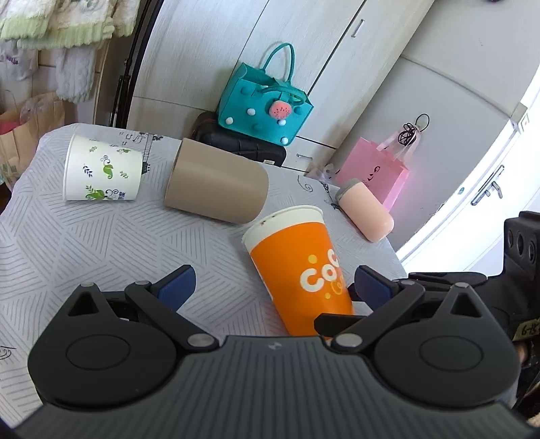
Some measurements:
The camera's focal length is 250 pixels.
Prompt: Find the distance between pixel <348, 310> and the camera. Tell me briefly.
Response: Pixel <348, 310> sits about 207 millimetres away.

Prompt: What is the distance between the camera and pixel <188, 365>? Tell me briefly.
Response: Roughly 49 millimetres from the viewpoint.

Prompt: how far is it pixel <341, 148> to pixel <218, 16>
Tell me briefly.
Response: 908 millimetres or so.

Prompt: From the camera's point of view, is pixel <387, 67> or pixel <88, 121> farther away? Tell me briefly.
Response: Probably pixel <387, 67>.

